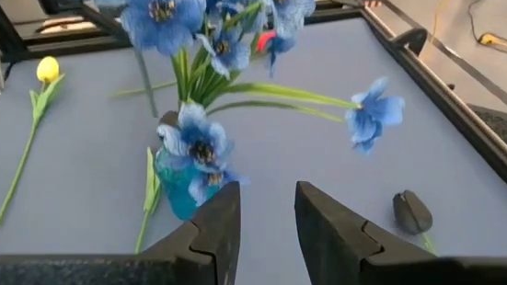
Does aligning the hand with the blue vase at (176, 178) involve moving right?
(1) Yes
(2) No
2
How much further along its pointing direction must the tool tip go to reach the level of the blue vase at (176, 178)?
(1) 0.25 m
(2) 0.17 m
2
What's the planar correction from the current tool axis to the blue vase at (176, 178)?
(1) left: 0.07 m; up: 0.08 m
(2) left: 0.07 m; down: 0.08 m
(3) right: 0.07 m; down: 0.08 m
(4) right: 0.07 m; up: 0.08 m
2
